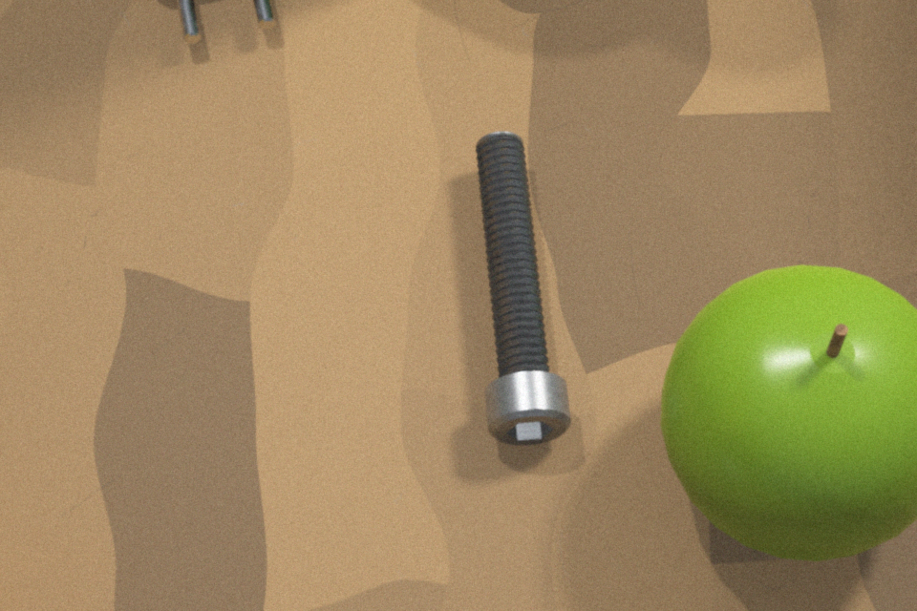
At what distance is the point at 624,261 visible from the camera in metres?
0.436

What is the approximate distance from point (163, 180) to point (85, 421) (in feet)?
0.215

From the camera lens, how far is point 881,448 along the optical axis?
35.7 centimetres

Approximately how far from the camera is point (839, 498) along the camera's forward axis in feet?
1.177

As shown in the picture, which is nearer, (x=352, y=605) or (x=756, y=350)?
(x=756, y=350)

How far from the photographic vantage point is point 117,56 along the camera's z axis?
46.4 centimetres

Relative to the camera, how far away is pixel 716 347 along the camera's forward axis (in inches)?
14.53

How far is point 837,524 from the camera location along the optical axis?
362 millimetres

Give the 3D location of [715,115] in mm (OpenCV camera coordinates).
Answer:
(64, -47, 454)

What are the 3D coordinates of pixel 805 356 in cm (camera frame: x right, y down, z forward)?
(6.8, 1.0, 36.0)

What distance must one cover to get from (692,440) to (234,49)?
0.553 ft

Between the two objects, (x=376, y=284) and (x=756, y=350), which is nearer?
(x=756, y=350)

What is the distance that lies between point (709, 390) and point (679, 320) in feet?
0.206

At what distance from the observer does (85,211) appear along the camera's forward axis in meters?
0.443

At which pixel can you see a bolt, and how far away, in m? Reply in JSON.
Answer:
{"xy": [516, 302], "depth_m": 0.414}

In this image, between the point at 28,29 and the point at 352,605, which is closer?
the point at 352,605

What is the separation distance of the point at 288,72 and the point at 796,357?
0.164 metres

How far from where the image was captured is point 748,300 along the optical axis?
37.3 centimetres
